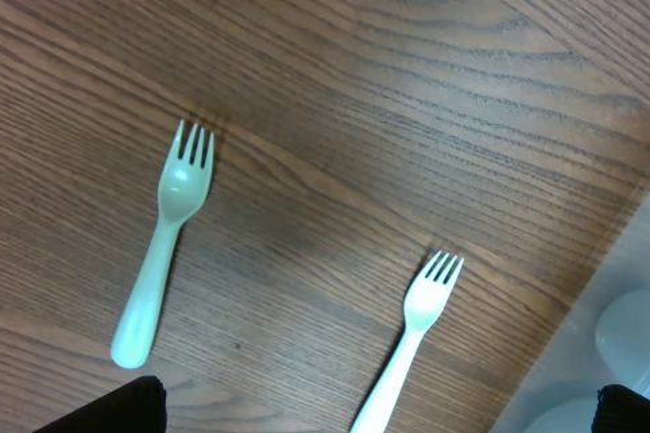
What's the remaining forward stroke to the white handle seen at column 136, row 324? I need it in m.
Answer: Roughly 0.140 meters
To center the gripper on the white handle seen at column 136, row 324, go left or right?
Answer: Left
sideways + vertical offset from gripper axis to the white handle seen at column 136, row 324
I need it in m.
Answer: 0.146 meters left and 0.084 meters down
